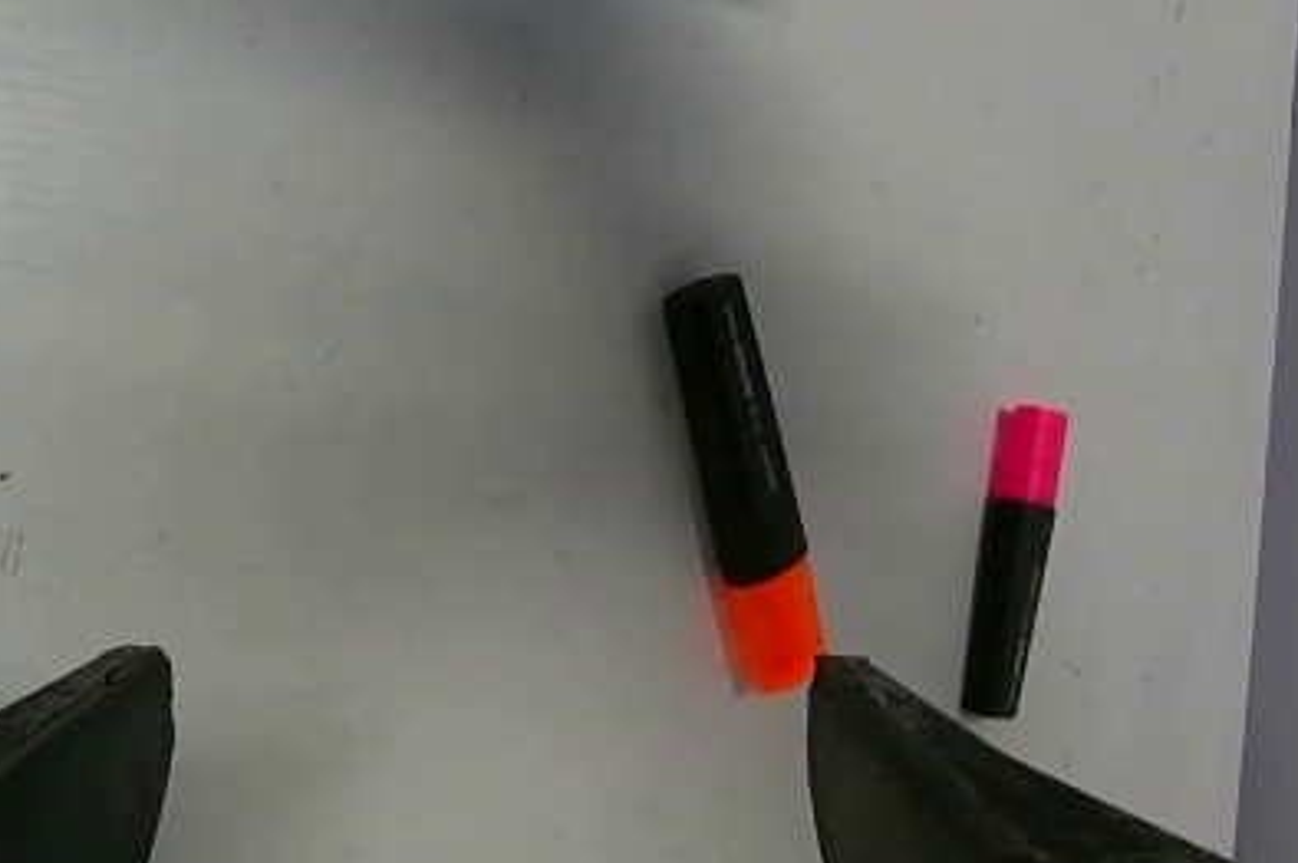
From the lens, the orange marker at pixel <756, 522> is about 31.6 cm away.
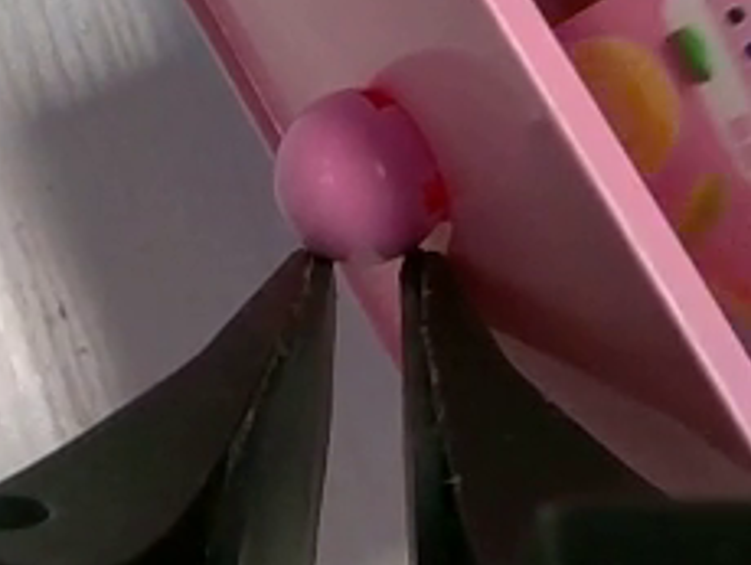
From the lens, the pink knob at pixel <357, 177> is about 13.2 cm away.
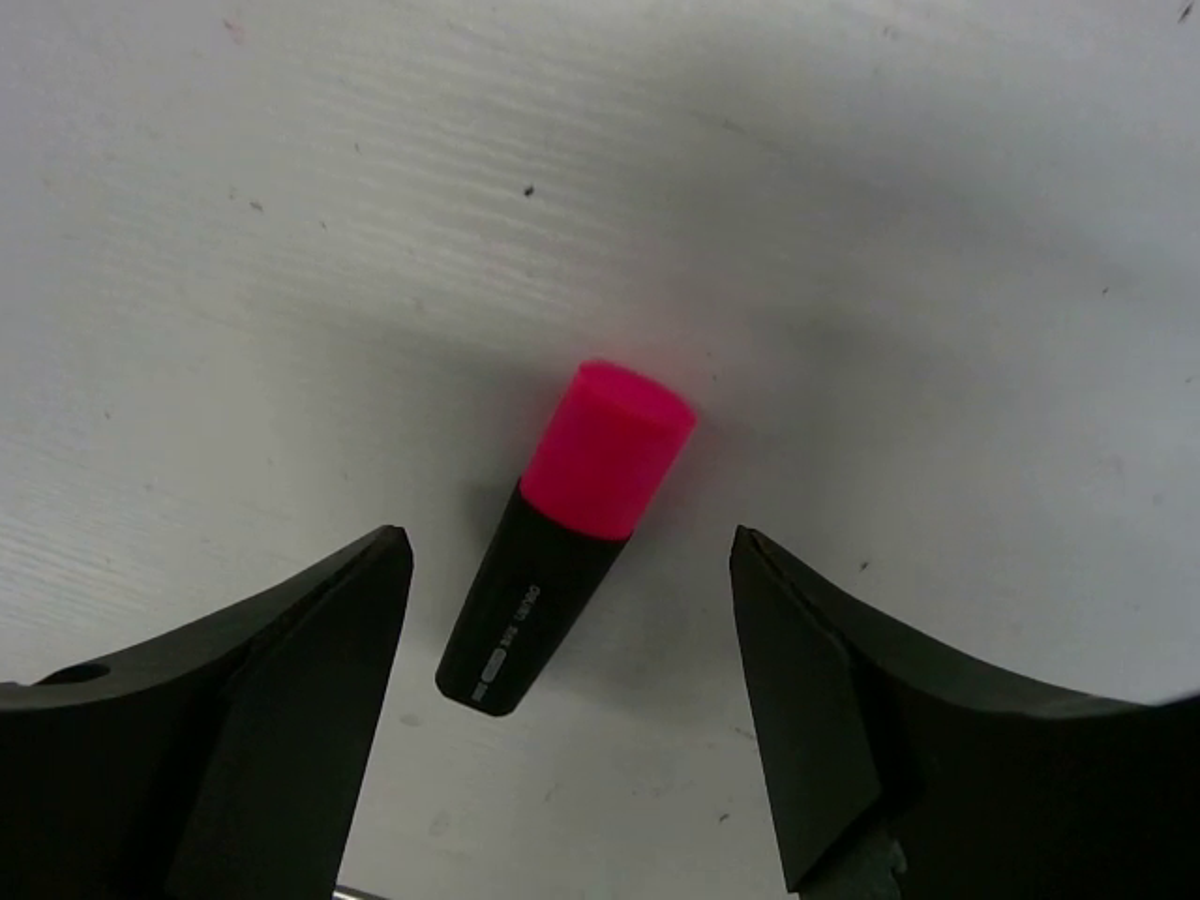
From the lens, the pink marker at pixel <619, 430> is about 14.4 cm away.
